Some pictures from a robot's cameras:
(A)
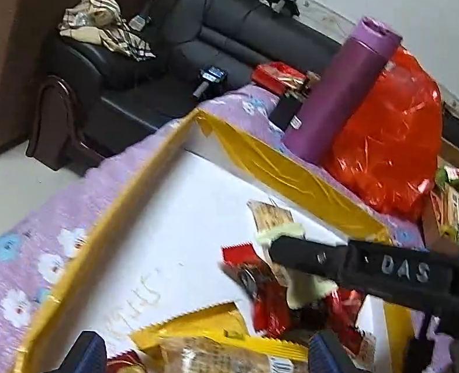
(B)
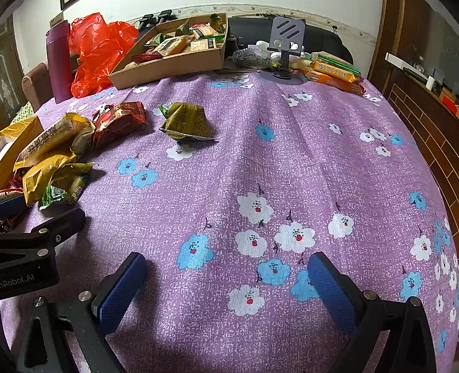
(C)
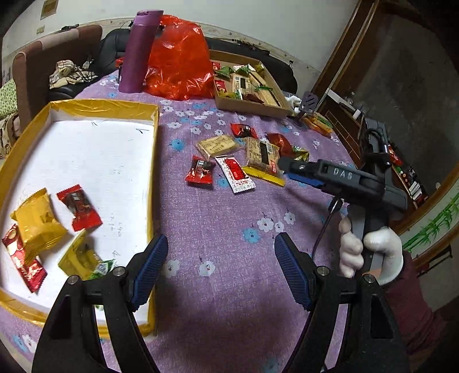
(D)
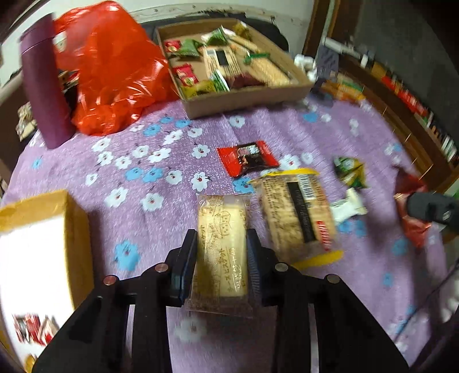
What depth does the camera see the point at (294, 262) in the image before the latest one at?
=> Roughly 0.081 m
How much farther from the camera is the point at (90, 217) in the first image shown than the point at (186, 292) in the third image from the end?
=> 0.136 m
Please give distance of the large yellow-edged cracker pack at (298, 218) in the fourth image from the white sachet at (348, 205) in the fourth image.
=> Roughly 0.067 m
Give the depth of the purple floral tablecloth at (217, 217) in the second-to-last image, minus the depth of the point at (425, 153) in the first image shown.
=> -0.246 m
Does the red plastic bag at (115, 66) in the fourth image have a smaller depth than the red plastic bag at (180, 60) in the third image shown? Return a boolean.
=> True
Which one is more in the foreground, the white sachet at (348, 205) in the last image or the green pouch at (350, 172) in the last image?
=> The white sachet
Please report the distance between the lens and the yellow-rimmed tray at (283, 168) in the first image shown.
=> Roughly 0.342 m
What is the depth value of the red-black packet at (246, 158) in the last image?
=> Roughly 0.174 m
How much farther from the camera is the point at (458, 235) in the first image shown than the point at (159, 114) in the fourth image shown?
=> 0.233 m
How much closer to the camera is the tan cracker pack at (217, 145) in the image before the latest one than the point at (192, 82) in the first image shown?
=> 1.195 m
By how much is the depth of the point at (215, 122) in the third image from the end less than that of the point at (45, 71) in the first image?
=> 0.971 m
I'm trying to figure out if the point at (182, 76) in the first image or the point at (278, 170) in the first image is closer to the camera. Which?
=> The point at (278, 170) in the first image
